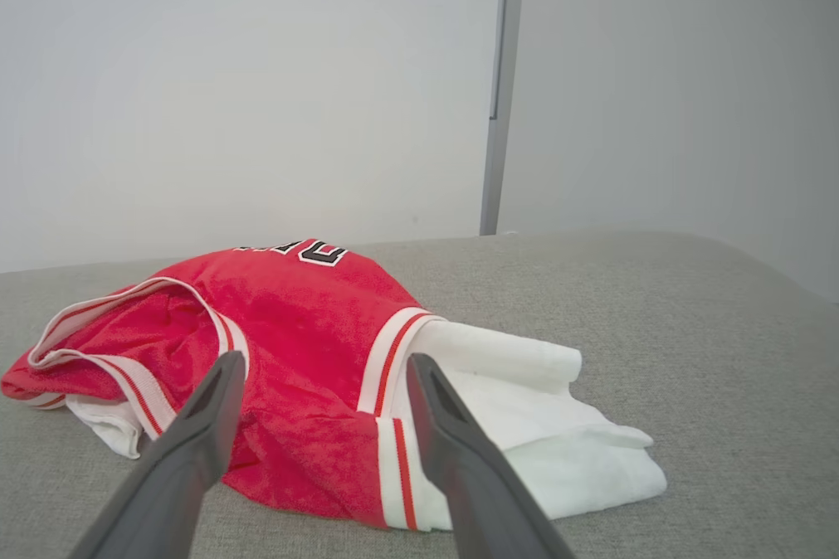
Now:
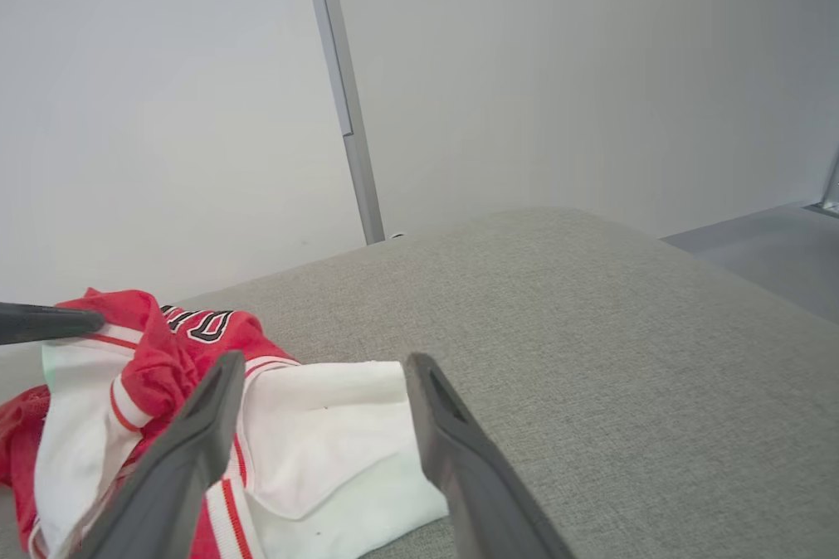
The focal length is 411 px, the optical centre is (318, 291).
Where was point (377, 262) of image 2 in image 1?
[513, 252]
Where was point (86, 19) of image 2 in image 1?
out of view
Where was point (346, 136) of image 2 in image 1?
[491, 119]
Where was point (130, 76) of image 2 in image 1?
[294, 17]
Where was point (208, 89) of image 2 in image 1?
[366, 43]
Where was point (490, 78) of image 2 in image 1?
[662, 87]
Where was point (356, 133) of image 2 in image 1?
[501, 119]
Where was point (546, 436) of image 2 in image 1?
[711, 463]
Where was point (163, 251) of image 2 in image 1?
[279, 197]
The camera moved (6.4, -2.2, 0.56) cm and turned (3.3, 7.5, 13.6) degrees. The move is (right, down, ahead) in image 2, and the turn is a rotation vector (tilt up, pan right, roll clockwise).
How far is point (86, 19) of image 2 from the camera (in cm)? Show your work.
Same point in image 1: out of view, so can't triangulate
Depth ≈ 49.1 cm
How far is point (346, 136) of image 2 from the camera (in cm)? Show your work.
Same point in image 1: (491, 119)
Lens distortion: small
Without the rotation = (491, 119) rotated by (-3.3, -7.5, -13.6) degrees = (389, 125)
Disparity in x = 389 - 346 = 43 px
Pixels from centre = 389 - 318 = 71 px
Depth = (focal length * move right - pixels from centre * move ahead) / disparity = (411 * 6.4 - 71 * 0.56) / 43 = (2630.4 - 39.76) / 43 = 2590.64 / 43 = 60.2 cm
